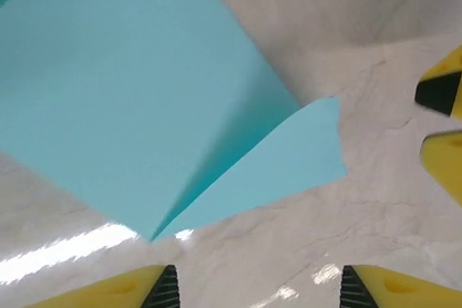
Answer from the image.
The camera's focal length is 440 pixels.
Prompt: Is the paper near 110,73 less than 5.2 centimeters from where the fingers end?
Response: No.

